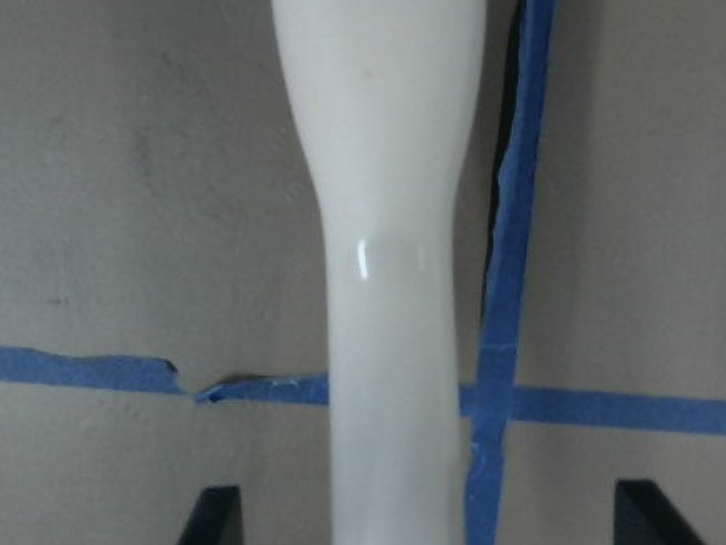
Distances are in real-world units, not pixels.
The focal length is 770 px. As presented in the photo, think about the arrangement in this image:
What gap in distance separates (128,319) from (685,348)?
14.4cm

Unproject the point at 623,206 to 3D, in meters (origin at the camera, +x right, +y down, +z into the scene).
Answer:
(0.064, -0.016, 0.188)

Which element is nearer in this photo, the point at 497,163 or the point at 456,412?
the point at 456,412

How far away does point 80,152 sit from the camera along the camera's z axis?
0.624ft

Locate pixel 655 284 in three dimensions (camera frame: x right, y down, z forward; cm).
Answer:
(7.3, 0.3, 19.4)

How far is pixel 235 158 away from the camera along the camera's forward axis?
0.621 feet

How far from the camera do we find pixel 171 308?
0.658ft

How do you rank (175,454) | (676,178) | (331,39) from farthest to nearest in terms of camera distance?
(175,454)
(676,178)
(331,39)

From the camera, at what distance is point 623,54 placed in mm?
178

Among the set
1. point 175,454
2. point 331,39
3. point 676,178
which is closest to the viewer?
point 331,39

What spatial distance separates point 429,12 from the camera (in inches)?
4.93

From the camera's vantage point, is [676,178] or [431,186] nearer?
[431,186]

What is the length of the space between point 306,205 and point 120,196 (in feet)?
0.15

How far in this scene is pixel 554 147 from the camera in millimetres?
185

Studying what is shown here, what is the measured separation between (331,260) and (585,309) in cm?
8.7

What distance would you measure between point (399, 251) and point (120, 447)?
0.396 ft

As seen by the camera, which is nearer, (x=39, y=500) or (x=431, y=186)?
(x=431, y=186)

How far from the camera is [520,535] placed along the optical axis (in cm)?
21.4

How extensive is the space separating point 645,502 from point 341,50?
0.10m

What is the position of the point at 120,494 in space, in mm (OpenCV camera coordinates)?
(-67, 61, 216)

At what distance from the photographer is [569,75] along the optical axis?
18.0 centimetres

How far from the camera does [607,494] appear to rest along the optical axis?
21.0 centimetres

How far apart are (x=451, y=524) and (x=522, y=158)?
9.1 cm
